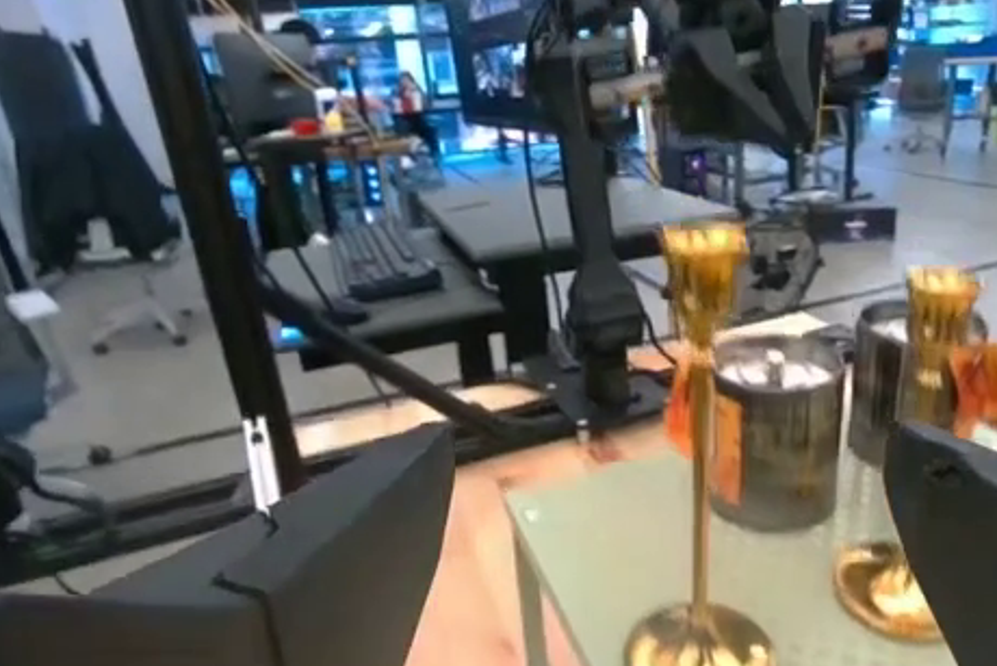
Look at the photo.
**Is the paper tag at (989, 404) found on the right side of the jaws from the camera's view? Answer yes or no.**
Yes

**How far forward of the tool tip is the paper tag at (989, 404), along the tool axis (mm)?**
258mm

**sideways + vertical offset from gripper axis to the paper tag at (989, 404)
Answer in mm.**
Right: 205mm; down: 121mm

